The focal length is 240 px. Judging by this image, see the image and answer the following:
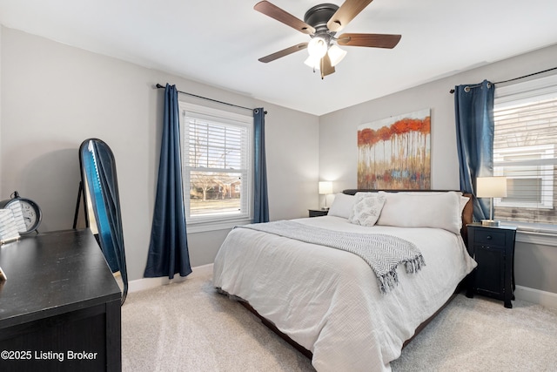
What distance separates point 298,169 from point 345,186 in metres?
0.89

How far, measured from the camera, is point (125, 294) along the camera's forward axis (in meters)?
2.43

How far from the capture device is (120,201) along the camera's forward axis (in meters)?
2.67

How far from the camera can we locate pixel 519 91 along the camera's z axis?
260 centimetres

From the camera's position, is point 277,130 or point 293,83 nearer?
point 293,83

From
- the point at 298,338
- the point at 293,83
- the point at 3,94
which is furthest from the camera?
the point at 293,83

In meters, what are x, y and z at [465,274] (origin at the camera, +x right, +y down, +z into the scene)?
(1.86, 0.88, 2.43)

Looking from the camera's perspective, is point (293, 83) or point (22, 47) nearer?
point (22, 47)

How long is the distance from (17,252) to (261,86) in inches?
117

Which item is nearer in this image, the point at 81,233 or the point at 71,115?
the point at 81,233

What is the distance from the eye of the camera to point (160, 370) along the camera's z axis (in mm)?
1570

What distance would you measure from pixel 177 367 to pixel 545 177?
12.1 ft

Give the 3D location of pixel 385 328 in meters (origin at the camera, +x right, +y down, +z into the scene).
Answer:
(0.60, 0.80, 1.37)

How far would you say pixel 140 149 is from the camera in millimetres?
2824

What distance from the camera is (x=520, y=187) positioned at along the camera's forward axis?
2.62 metres

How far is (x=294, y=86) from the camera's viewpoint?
134 inches

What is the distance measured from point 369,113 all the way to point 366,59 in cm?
135

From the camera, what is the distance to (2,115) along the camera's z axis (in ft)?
6.91

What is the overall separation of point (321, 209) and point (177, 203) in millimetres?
2599

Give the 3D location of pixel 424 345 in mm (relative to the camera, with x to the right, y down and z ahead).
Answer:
(1072, 1171, 1799)

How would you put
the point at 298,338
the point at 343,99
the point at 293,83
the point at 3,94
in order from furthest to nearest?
the point at 343,99 → the point at 293,83 → the point at 3,94 → the point at 298,338

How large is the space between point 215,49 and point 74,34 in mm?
1258

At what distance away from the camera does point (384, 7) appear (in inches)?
73.7
